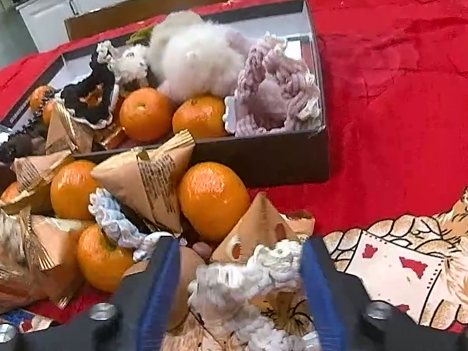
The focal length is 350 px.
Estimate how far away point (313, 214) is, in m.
0.183
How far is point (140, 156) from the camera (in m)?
0.172
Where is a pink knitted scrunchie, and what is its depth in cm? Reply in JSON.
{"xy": [293, 97], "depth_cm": 17.7}
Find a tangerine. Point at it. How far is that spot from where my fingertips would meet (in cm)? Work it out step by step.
Where the fingertips would meet: at (243, 251), depth ≈ 12.9 cm
Tangerine: at (212, 194), depth ≈ 16.7 cm
Ahead = object depth − fingertip depth = 16.7 − 12.9 = 3.8 cm
Right of the fingertips ≈ -1.5 cm
Down from the fingertips ≈ -1.8 cm
Distance = √(ahead² + right² + down²) = √(3.8² + (-1.5)² + (-1.8)²) = 4.5 cm
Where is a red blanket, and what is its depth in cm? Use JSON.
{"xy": [415, 161], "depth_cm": 19.2}
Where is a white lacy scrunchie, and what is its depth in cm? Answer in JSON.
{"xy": [221, 290], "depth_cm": 11.5}
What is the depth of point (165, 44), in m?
0.259
